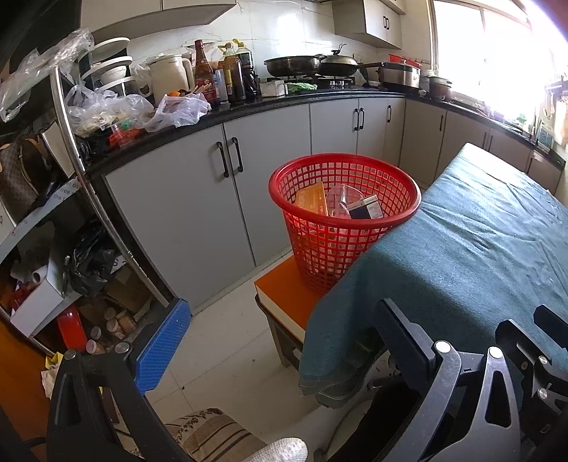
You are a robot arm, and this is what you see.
**Range to point (x=352, y=83)? [inches]**
44.3in

**At which pixel can you see an orange box, and how far away, in inches?**
(x=312, y=199), 12.1in

**The tiled floor near (x=220, y=338) is less than 60in from camera, true? Answer yes or no.**
yes

**Find the black counter. Give the pixel, then the depth in inches.**
(x=284, y=103), 27.3in

